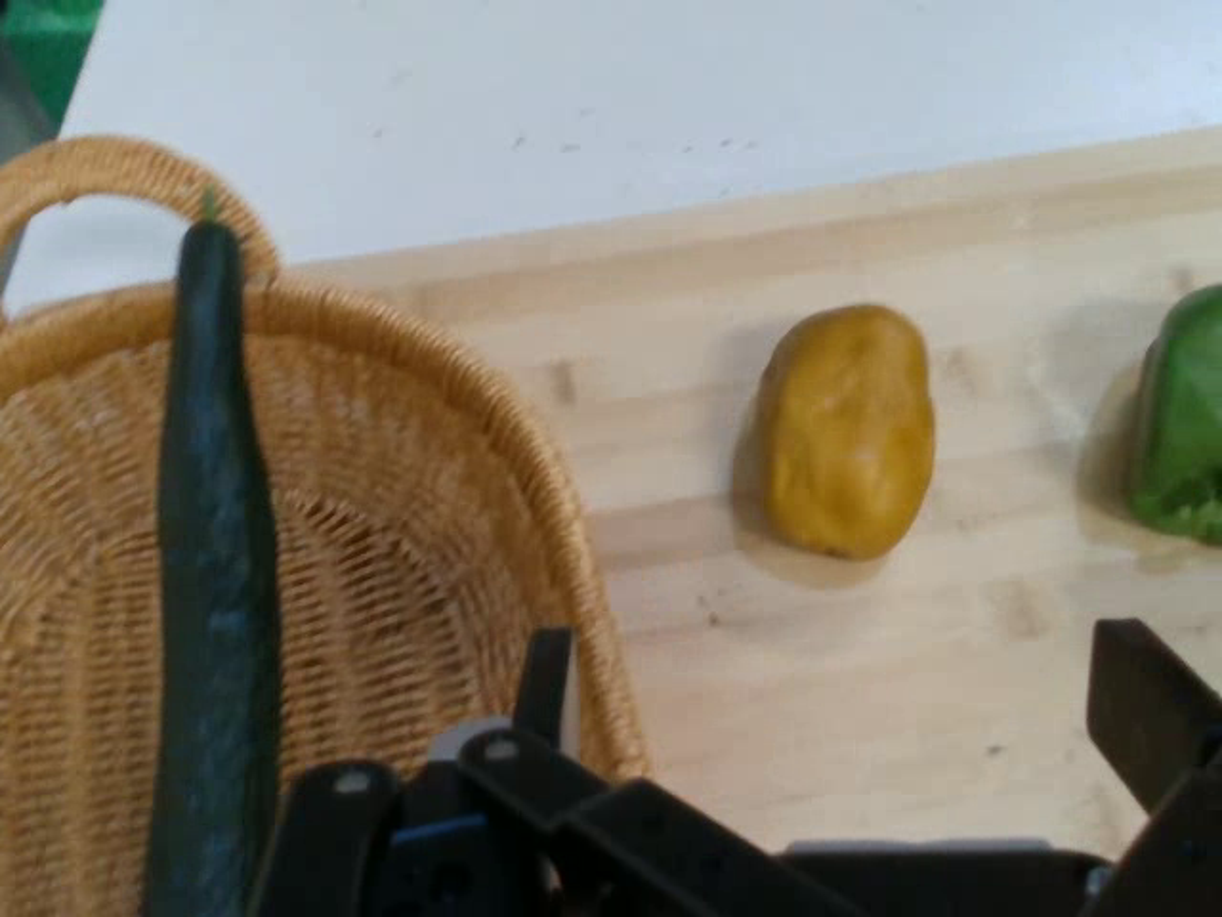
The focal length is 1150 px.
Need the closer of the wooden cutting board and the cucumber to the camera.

The cucumber.

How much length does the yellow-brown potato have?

Roughly 4 inches.

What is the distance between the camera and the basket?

Roughly 16 inches.

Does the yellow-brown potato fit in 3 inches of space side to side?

Yes.

